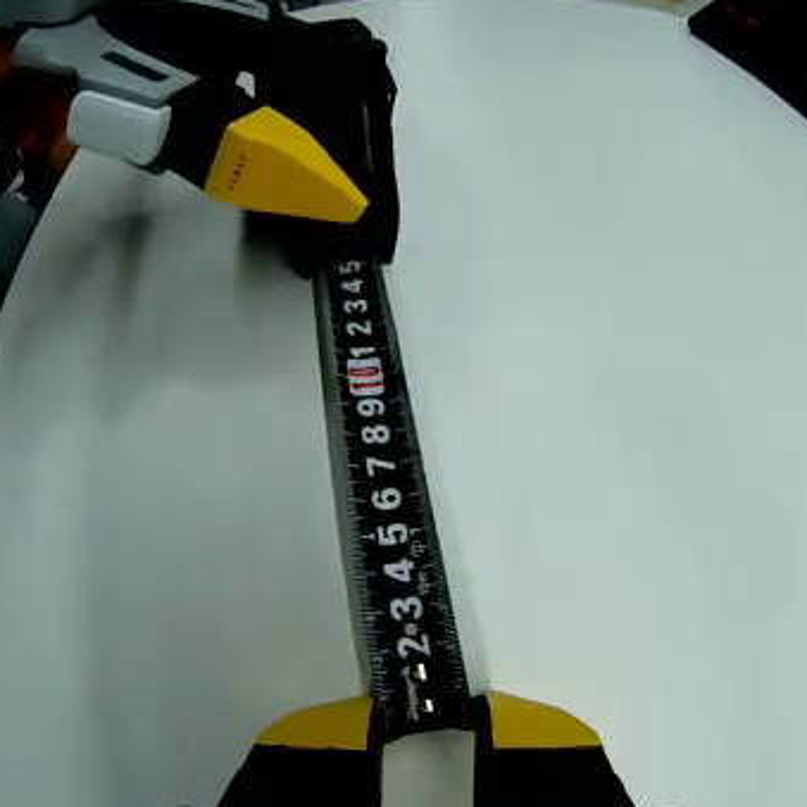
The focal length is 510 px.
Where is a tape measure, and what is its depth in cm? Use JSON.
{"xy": [401, 589], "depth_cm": 11.5}
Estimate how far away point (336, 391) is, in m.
0.140
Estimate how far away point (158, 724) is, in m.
0.123
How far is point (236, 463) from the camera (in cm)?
15.7
